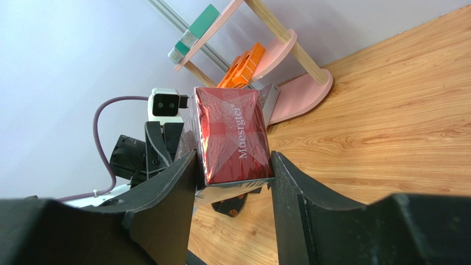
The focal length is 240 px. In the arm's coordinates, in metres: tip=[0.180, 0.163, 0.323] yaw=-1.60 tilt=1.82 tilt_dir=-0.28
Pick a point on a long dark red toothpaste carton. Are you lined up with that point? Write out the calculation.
Long dark red toothpaste carton: at (225, 131)
Going straight down, the gripper lands at: (231, 158)
Gap right in the picture ≈ 0.015 m, ignoring height (the point only appears left of the landing spot because of the viewpoint)
Gap up in the picture ≈ -0.007 m, ignoring height (the point only appears above the landing spot because of the viewpoint)
Picture right, in the arm's axes = (cos(yaw), sin(yaw)) = (cos(-1.60), sin(-1.60)) = (-0.029, -1.000)
Picture up, in the arm's axes = (-sin(yaw), cos(yaw)) = (1.000, -0.029)
Move = gap right × picture right + gap up × picture up = 0.015 × (-0.029, -1.000) + (-0.007) × (1.000, -0.029) = (-0.007, -0.015) m
New position = tip + move = (0.180, 0.163) + (-0.007, -0.015) = (0.173, 0.148) m
Length of the move = √((-0.007)² + (-0.015)²) = 0.017 m
Lined up (within 0.02 m)? 0.017 < 0.02, so yes
